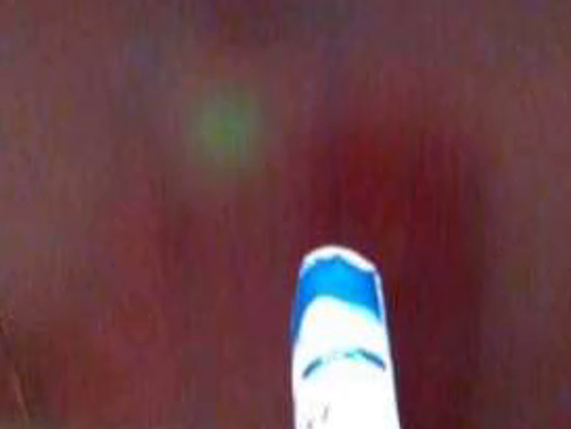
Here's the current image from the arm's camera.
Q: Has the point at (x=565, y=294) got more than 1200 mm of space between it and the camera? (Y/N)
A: N
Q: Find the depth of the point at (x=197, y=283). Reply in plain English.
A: Roughly 564 mm.
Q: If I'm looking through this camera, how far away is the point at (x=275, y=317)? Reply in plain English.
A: 561 mm or so.
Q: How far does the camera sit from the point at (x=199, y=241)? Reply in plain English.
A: About 547 mm.
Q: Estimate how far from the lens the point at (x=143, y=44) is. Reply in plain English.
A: Its depth is about 491 mm.
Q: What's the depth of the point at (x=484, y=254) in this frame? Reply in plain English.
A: That's 497 mm.
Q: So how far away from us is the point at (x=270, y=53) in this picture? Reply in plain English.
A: Roughly 472 mm.
